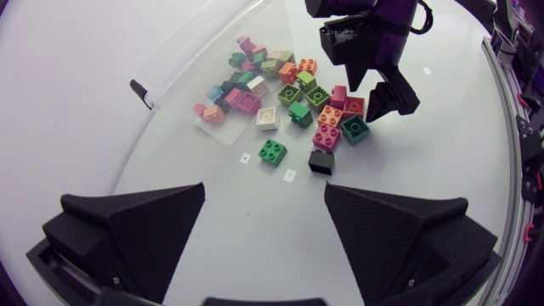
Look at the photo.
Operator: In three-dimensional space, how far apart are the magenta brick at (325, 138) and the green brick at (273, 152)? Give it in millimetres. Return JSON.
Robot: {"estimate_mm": 79}
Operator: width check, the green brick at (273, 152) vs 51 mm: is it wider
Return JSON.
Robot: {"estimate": false}
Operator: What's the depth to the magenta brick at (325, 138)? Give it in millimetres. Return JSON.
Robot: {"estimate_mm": 264}
